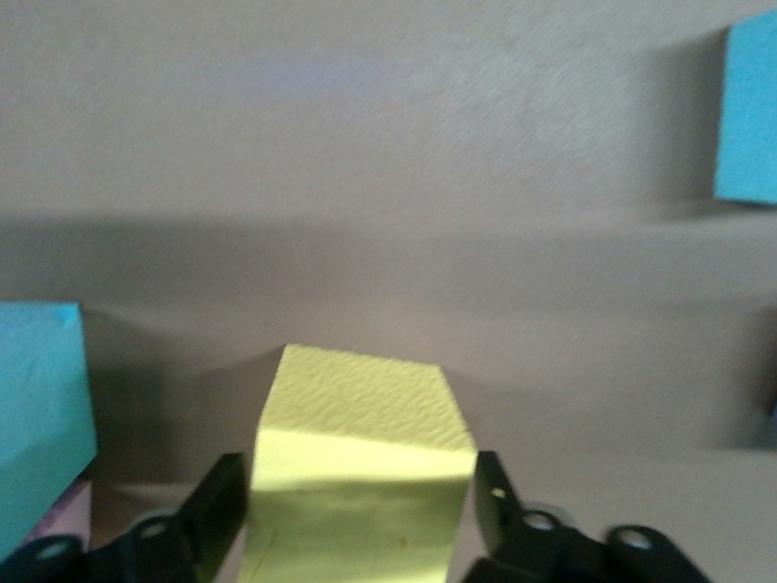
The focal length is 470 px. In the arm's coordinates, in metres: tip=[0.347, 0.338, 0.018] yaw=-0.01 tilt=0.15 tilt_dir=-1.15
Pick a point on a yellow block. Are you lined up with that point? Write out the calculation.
Yellow block: pixel (366, 456)
Where the gripper would land: (360, 464)
Error right in the picture ~ 0.002 m
Error up in the picture ~ 0.026 m
Picture right, in the arm's axes = (cos(yaw), sin(yaw)) = (cos(-0.01), sin(-0.01)) = (1.000, -0.010)
Picture up, in the arm's axes = (-sin(yaw), cos(yaw)) = (0.010, 1.000)
Move = error right * picture right + error up * picture up = 0.002 * (1.000, -0.010) + 0.026 * (0.010, 1.000) = (0.002, 0.026) m
Target = tip + move = (0.347, 0.338) + (0.002, 0.026) = (0.349, 0.364) m
Distance to move = sqrt(0.002**2 + 0.026**2) = 0.026 m
Lined up (within 0.02 m)? 0.026 >= 0.02, so no
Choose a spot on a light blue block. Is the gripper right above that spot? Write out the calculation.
Light blue block: pixel (46, 424)
Where the gripper would land: (360, 464)
Error right in the picture ~ -0.099 m
Error up in the picture ~ 0.023 m
Picture right, in the arm's axes = (cos(yaw), sin(yaw)) = (cos(-0.01), sin(-0.01)) = (1.000, -0.010)
Picture up, in the arm's axes = (-sin(yaw), cos(yaw)) = (0.010, 1.000)
Move = error right * picture right + error up * picture up = -0.099 * (1.000, -0.010) + 0.023 * (0.010, 1.000) = (-0.099, 0.024) m
Target = tip + move = (0.347, 0.338) + (-0.099, 0.024) = (0.248, 0.362) m
Distance to move = sqrt((-0.099)**2 + 0.024**2) = 0.102 m
Lined up (within 0.02 m)? 0.102 >= 0.02, so no
